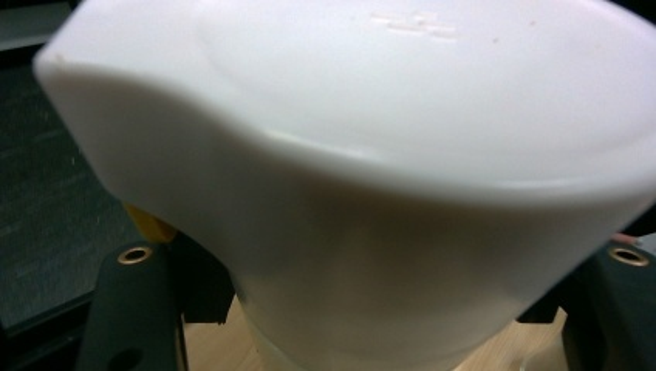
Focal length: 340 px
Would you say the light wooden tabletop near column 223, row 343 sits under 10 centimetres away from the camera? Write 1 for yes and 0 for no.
0
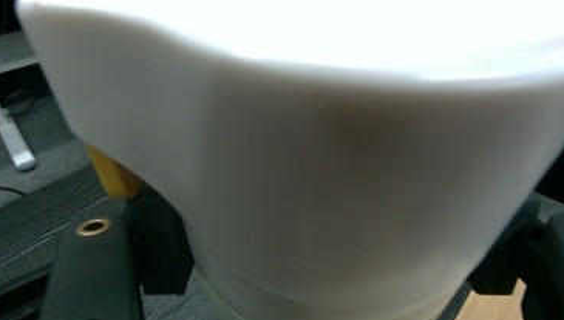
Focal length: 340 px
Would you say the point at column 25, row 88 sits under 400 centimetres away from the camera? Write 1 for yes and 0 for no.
1
